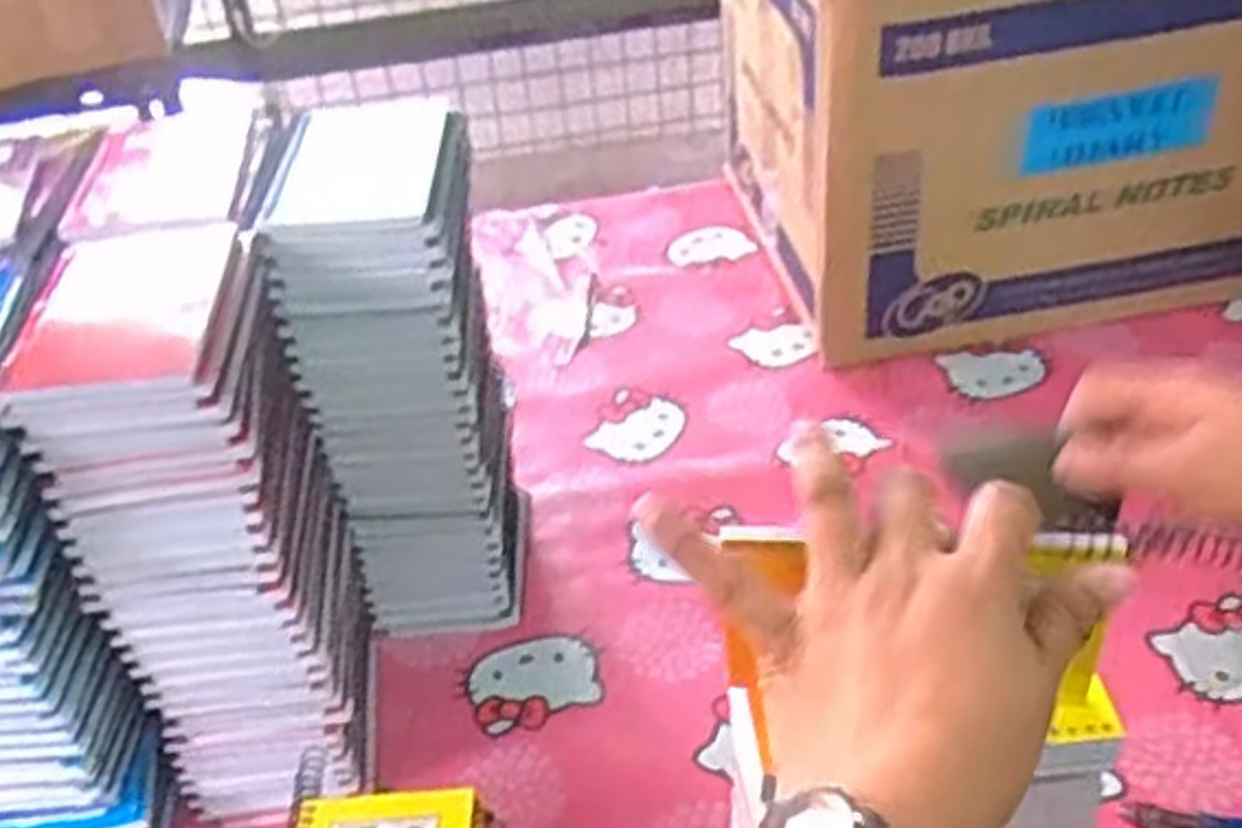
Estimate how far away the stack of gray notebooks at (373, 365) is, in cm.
73.8
